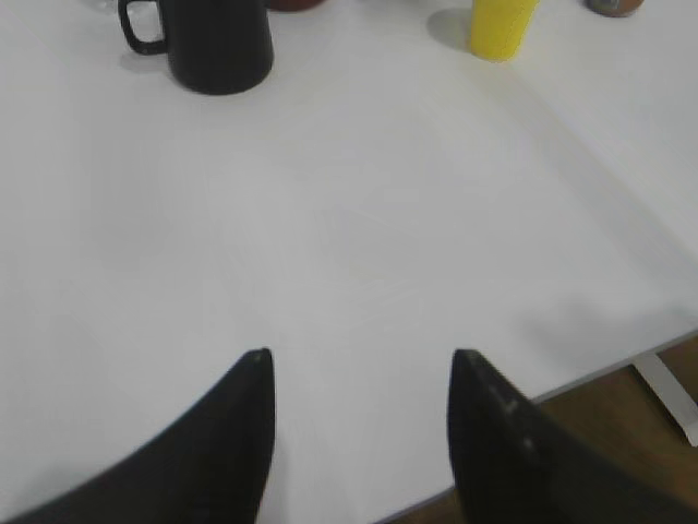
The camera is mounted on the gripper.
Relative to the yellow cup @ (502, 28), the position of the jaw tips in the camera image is lower.
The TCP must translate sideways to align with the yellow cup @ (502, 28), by 12.6 cm to the right.
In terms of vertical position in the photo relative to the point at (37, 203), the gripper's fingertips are further down.
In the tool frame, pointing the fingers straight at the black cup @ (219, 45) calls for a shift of 10.6 cm to the left and 6.6 cm up.
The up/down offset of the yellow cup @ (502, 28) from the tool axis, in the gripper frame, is 7.8 cm up.
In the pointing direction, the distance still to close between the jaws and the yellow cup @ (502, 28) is 39.5 cm.
